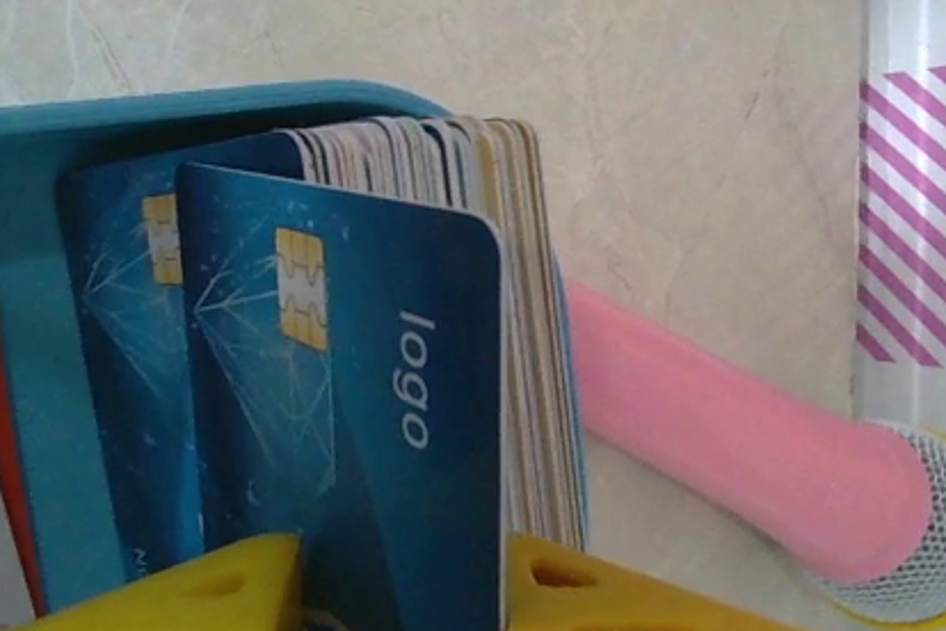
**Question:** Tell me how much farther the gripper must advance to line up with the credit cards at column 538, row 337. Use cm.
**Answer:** 2cm

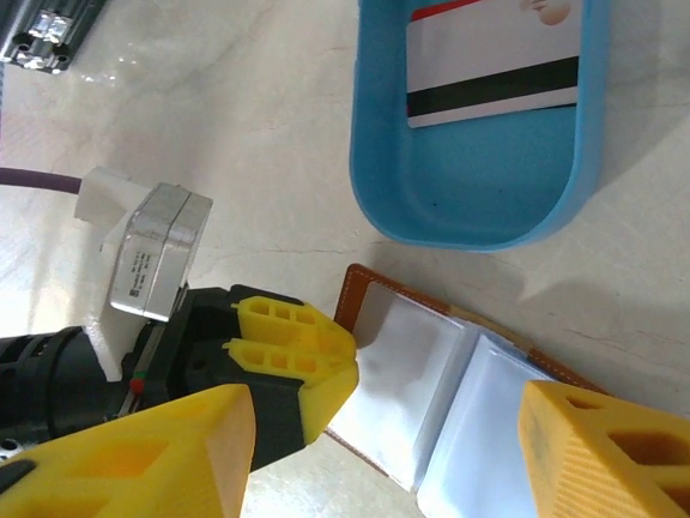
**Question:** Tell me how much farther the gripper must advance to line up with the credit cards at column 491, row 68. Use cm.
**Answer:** 16cm

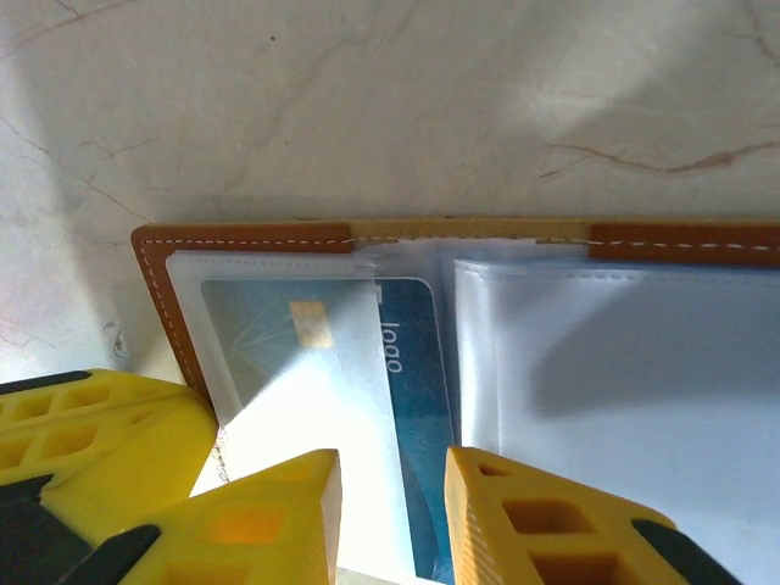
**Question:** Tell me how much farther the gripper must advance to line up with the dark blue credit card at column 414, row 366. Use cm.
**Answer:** 1cm

